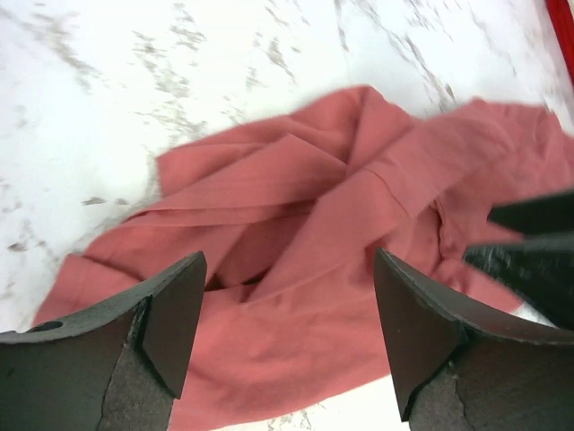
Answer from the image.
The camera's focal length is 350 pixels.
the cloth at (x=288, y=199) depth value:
0.285 meters.
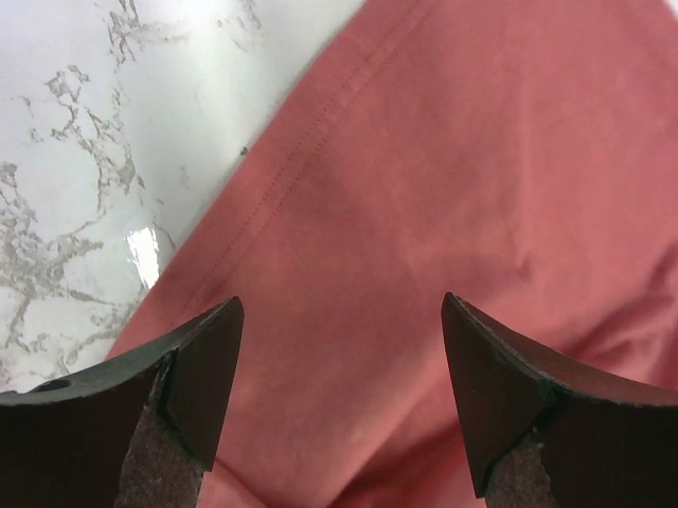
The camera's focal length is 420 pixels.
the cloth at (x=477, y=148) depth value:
0.169 meters.
